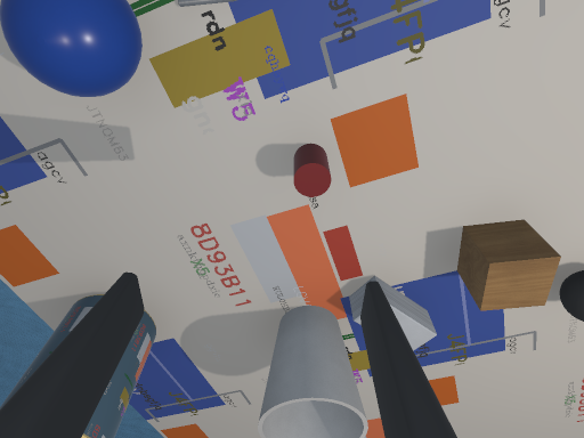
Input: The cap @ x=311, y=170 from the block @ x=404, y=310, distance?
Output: 142mm
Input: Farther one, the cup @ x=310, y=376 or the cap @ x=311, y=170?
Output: I think the cup.
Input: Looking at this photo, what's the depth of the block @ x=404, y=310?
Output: The depth is 273mm.
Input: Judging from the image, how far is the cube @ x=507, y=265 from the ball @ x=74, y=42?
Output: Around 258mm, point to point.
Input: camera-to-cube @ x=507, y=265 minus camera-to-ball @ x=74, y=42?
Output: It's 76mm farther away.
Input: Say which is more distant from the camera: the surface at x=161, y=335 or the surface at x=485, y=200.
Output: The surface at x=161, y=335 is the more distant one.
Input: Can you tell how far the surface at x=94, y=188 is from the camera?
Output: The surface at x=94, y=188 sits about 246mm away.
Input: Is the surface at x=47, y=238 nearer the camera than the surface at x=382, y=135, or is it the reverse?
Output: The surface at x=382, y=135 is closest.
